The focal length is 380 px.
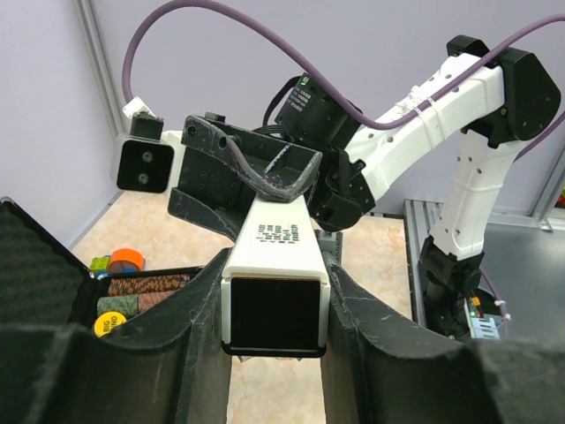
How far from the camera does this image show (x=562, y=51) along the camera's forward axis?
694mm

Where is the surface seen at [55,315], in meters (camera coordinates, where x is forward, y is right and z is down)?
(0.595, -0.362, 0.165)

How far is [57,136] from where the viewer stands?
0.773m

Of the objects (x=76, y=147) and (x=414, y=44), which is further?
(x=76, y=147)

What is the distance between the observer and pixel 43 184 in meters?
0.751

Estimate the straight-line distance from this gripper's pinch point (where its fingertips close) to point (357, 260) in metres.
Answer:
0.664

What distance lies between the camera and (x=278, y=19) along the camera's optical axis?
747mm

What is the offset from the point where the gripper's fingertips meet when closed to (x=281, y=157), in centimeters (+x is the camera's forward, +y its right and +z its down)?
(10.4, 0.2, -5.5)

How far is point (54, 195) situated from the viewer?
782 mm

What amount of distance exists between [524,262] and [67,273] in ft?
2.865

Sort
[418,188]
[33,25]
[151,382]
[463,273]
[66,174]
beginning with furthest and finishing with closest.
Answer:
[418,188] > [66,174] > [33,25] > [463,273] > [151,382]

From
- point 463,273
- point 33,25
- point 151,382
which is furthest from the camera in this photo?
point 33,25

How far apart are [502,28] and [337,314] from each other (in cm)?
79.2

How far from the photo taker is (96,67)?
2.811 ft

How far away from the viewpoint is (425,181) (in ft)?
2.973

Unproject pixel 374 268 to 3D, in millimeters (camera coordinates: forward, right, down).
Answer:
(767, 184, 114)

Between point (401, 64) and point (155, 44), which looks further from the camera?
point (155, 44)

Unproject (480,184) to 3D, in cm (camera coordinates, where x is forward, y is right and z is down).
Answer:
(48.7, 25.1, -3.5)

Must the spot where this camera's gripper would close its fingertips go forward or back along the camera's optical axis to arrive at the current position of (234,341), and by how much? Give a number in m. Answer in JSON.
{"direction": "back", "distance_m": 0.045}

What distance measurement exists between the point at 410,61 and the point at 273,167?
0.628 metres

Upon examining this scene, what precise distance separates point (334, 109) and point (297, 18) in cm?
49.9

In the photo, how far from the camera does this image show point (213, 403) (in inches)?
3.68

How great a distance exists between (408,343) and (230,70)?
2.754ft

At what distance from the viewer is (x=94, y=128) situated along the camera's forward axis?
0.887 metres

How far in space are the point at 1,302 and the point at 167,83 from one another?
0.567 metres

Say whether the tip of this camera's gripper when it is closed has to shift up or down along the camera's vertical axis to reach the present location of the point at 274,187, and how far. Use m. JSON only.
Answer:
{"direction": "up", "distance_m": 0.032}

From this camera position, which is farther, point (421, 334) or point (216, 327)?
point (216, 327)
